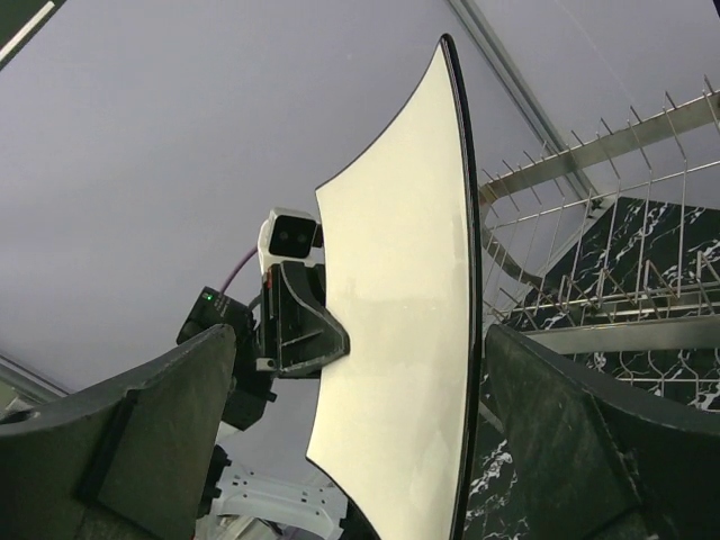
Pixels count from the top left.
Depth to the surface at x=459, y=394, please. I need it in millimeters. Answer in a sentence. That's 153 mm.
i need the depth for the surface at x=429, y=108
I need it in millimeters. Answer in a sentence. The surface at x=429, y=108 sits about 182 mm away.
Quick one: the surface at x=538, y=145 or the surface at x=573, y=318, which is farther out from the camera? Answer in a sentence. The surface at x=538, y=145, it's more distant.
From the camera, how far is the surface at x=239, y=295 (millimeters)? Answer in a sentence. The depth is 855 mm.
